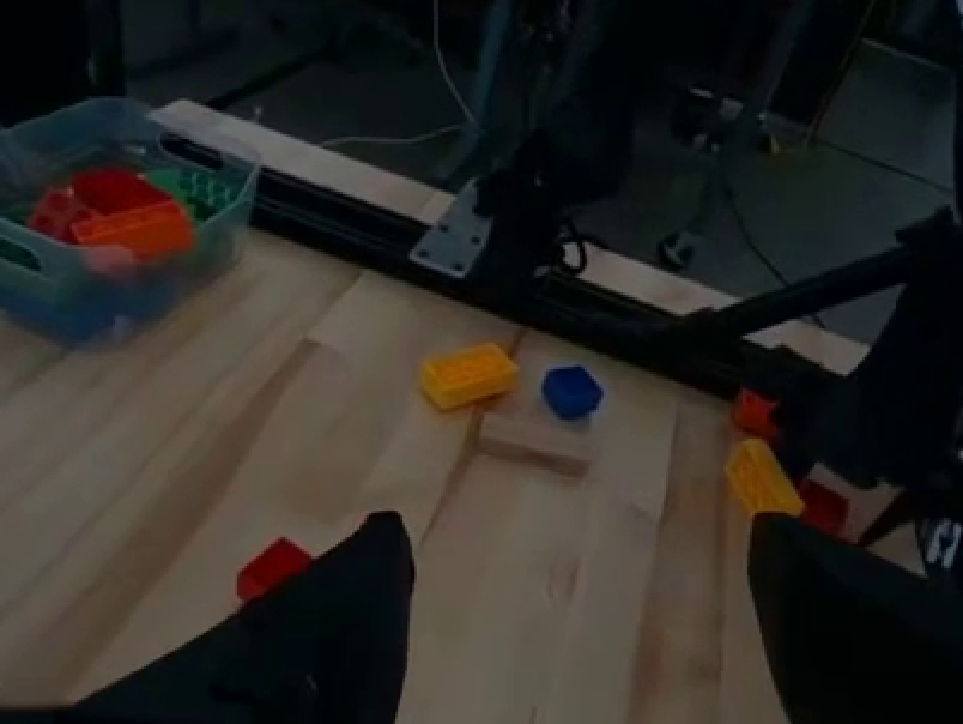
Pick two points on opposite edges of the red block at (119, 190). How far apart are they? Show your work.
True span ≈ 5.5 cm
Edge pixels: (73, 190), (161, 190)
Span in the image = 161 − 73 = 88 px
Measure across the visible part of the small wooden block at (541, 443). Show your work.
True span ≈ 7.8 cm
Edge pixels: (480, 428), (591, 456)
Span in the image = √((591 − 480)² + (456 − 428)²) = 114 px
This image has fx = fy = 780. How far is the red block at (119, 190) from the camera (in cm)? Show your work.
Depth = focal length × true span / span in the image = 780 × 5.5 / 88 = 48.8 cm
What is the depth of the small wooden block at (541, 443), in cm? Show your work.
Depth = focal length × true span / span in the image = 780 × 7.8 / 114 = 53.4 cm
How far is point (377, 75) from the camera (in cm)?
336.7
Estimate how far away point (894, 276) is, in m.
0.538
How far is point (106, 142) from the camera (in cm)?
61.9
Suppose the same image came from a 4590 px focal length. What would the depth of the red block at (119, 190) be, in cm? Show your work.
Depth = focal length × true span / span in the image = 4590 × 5.5 / 88 = 286.9 cm
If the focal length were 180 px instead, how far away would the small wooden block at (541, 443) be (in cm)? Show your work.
Depth = focal length × true span / span in the image = 180 × 7.8 / 114 = 12.3 cm
